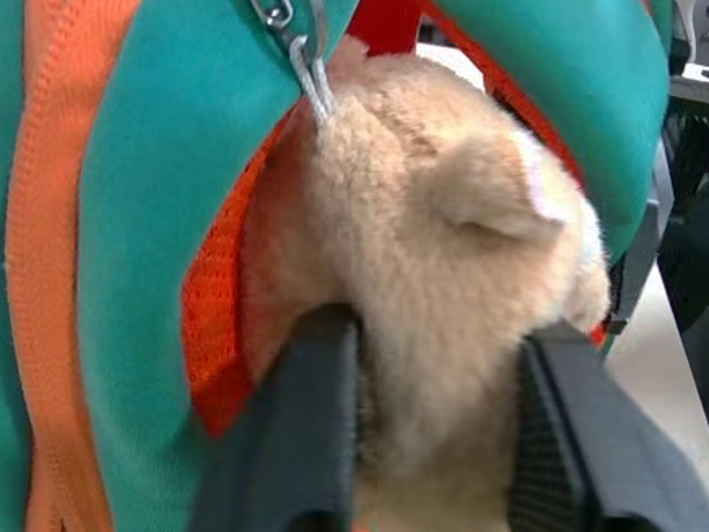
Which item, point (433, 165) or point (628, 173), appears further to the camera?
point (628, 173)

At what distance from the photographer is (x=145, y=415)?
9.1cm

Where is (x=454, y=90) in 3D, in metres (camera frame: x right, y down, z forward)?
(0.015, -0.026, 0.095)

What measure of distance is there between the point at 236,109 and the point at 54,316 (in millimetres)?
40

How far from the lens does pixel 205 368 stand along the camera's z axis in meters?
0.10

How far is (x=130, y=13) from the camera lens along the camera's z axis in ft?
0.26

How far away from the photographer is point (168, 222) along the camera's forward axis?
8.2 cm

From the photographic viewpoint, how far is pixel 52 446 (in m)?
0.10

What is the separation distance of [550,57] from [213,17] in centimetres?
5.5

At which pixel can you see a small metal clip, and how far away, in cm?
[296,0], 8.1 cm

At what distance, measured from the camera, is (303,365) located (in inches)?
2.82

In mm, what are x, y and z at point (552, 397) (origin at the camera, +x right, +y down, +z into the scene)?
(22, 15, 69)

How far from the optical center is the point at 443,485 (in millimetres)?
84

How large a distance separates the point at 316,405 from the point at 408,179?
33 mm

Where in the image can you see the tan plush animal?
(426, 293)

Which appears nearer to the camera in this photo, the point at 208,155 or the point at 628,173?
the point at 208,155

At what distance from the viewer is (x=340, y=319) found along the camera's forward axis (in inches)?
3.07
